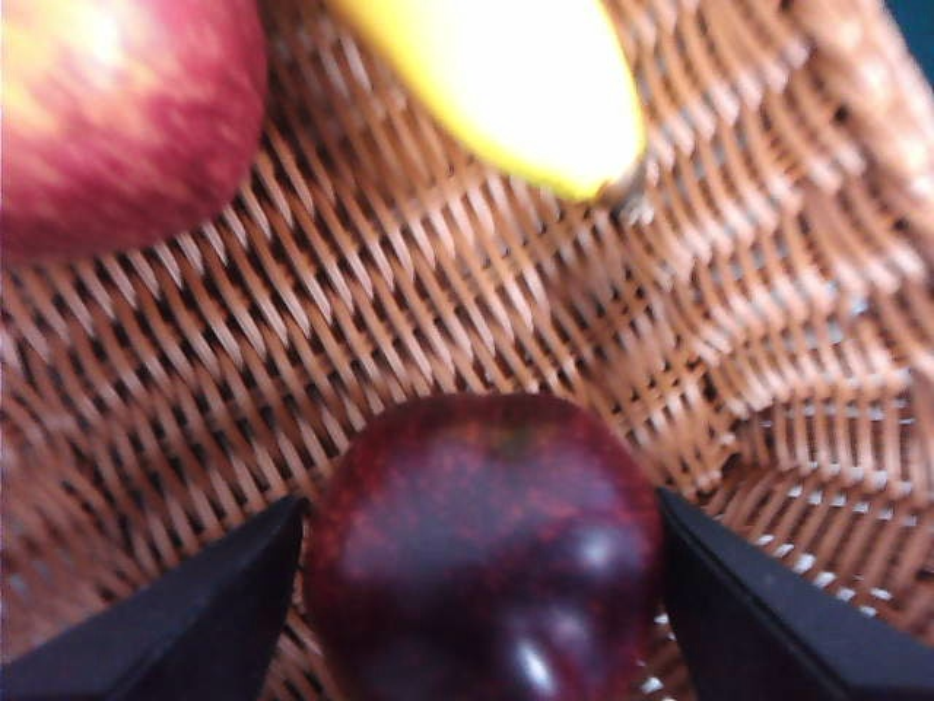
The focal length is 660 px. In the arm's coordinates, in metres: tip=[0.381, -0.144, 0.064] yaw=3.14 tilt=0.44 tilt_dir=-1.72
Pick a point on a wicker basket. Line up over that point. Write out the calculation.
Wicker basket: at (440, 307)
Spot straight below the gripper: (483, 510)
Gap right in the image ~ -0.007 m
Gap up in the image ~ 0.042 m
Image right, in the arm's axes = (cos(yaw), sin(yaw)) = (cos(3.14), sin(3.14)) = (-1.000, 0.002)
Image up, in the arm's axes = (-sin(yaw), cos(yaw)) = (-0.002, -1.000)
Move = gap right * image right + gap up * image up = -0.007 * (-1.000, 0.002) + 0.042 * (-0.002, -1.000) = (0.007, -0.042) m
New position = tip + move = (0.381, -0.144) + (0.007, -0.042) = (0.388, -0.186) m
Distance to move = sqrt(0.007**2 + (-0.042)**2) = 0.043 m
Lined up to begin with (within 0.02 m)? 0.043 >= 0.02, so no
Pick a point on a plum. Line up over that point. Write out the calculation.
Plum: at (482, 555)
Spot straight below the gripper: (483, 510)
Gap right in the image ~ -0.002 m
Gap up in the image ~ -0.001 m
Image right, in the arm's axes = (cos(yaw), sin(yaw)) = (cos(3.14), sin(3.14)) = (-1.000, 0.002)
Image up, in the arm's axes = (-sin(yaw), cos(yaw)) = (-0.002, -1.000)
Move = gap right * image right + gap up * image up = -0.002 * (-1.000, 0.002) + (-0.001) * (-0.002, -1.000) = (0.002, 0.001) m
New position = tip + move = (0.381, -0.144) + (0.002, 0.001) = (0.383, -0.143) m
Distance to move = sqrt(0.002**2 + 0.001**2) = 0.002 m
Lined up to begin with (within 0.02 m)? 0.002 < 0.02, so yes
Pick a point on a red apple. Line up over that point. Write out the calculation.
Red apple: at (118, 119)
Spot straight below the gripper: (483, 510)
Gap right in the image ~ -0.050 m
Gap up in the image ~ 0.058 m
Image right, in the arm's axes = (cos(yaw), sin(yaw)) = (cos(3.14), sin(3.14)) = (-1.000, 0.002)
Image up, in the arm's axes = (-sin(yaw), cos(yaw)) = (-0.002, -1.000)
Move = gap right * image right + gap up * image up = -0.050 * (-1.000, 0.002) + 0.058 * (-0.002, -1.000) = (0.050, -0.058) m
New position = tip + move = (0.381, -0.144) + (0.050, -0.058) = (0.431, -0.202) m
Distance to move = sqrt(0.050**2 + (-0.058)**2) = 0.077 m
Lined up to begin with (within 0.02 m)? 0.077 >= 0.02, so no
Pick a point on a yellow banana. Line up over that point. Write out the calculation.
Yellow banana: at (511, 81)
Spot straight below the gripper: (483, 510)
Gap right in the image ~ 0.005 m
Gap up in the image ~ 0.075 m
Image right, in the arm's axes = (cos(yaw), sin(yaw)) = (cos(3.14), sin(3.14)) = (-1.000, 0.002)
Image up, in the arm's axes = (-sin(yaw), cos(yaw)) = (-0.002, -1.000)
Move = gap right * image right + gap up * image up = 0.005 * (-1.000, 0.002) + 0.075 * (-0.002, -1.000) = (-0.005, -0.075) m
New position = tip + move = (0.381, -0.144) + (-0.005, -0.075) = (0.376, -0.219) m
Distance to move = sqrt((-0.005)**2 + (-0.075)**2) = 0.075 m
Lined up to begin with (within 0.02 m)? 0.075 >= 0.02, so no
